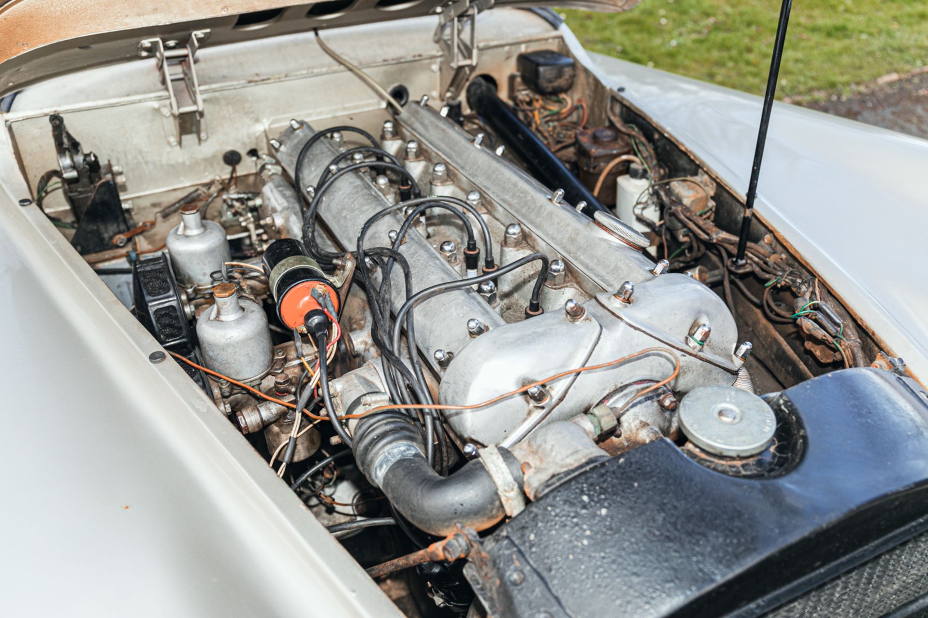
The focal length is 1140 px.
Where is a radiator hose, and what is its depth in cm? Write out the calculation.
Pixel: (422, 483)
Endpoints: (355, 436), (499, 520)
Apparent span = sqrt((499 - 355)**2 + (520 - 436)**2) = 167 px
Real span ~ 16.9 cm
Distance = focal length * real span / apparent span = 1140 * 16.9 / 167 = 115.4 cm
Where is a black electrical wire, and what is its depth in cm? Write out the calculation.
Pixel: (471, 283)
Endpoints: (396, 312), (546, 262)
Apparent span = sqrt((546 - 396)**2 + (312 - 262)**2) = 158 px
Real span ~ 18.5 cm
Distance = focal length * real span / apparent span = 1140 * 18.5 / 158 = 133.5 cm
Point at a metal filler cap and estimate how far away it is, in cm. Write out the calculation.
Pixel: (727, 421)
Endpoints: (679, 409), (775, 431)
Apparent span = sqrt((775 - 679)**2 + (431 - 409)**2) = 98 px
Real span ~ 9.7 cm
Distance = focal length * real span / apparent span = 1140 * 9.7 / 98 = 112.8 cm
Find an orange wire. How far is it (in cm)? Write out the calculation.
Pixel: (528, 386)
Endpoints: (339, 417), (678, 361)
Apparent span = sqrt((678 - 339)**2 + (417 - 361)**2) = 344 px
Real span ~ 36.9 cm
Distance = focal length * real span / apparent span = 1140 * 36.9 / 344 = 122.3 cm
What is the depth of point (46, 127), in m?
1.73
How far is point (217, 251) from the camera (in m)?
1.63
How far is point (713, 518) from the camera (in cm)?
105.3
